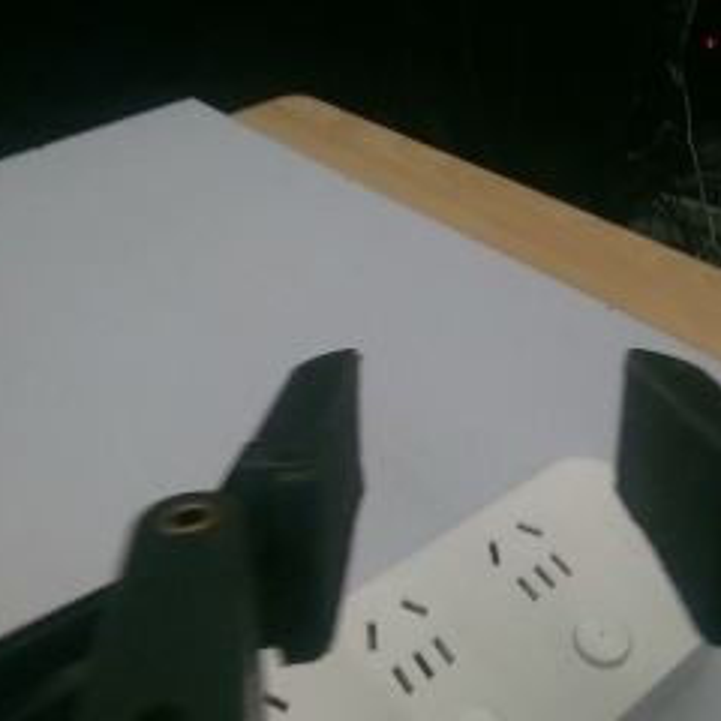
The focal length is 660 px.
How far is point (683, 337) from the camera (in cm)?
33.6
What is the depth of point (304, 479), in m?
0.068
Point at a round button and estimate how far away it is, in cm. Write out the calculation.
Location: (602, 638)
Opposite edges: (575, 641), (629, 641)
Size in the image = 629 - 575 = 54 px
Actual size ~ 1.4 cm
Depth = focal length * actual size / size in the image = 660 * 1.4 / 54 = 17.1 cm
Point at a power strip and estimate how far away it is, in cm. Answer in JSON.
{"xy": [524, 623], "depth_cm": 17.5}
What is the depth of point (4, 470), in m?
0.255
